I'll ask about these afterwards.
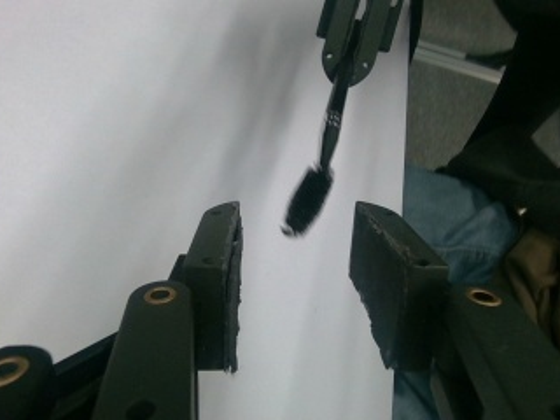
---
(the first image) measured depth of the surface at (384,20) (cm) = 15.4
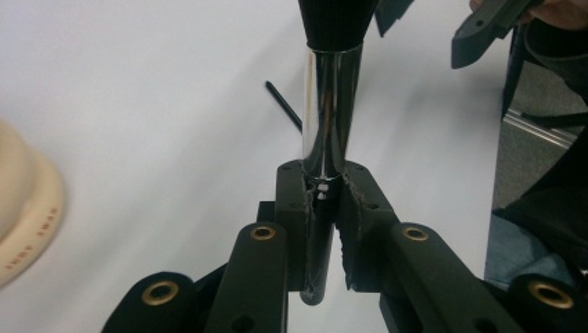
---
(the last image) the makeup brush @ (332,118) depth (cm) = 8.5
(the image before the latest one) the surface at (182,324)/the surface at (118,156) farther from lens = surface at (118,156)
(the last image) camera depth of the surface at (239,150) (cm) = 24.3
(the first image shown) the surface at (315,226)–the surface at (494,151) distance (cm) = 30.3
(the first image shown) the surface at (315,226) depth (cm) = 22.7
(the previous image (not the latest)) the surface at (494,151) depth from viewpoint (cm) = 42.7
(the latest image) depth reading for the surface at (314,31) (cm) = 7.2
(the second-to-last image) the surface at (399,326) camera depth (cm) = 7.8
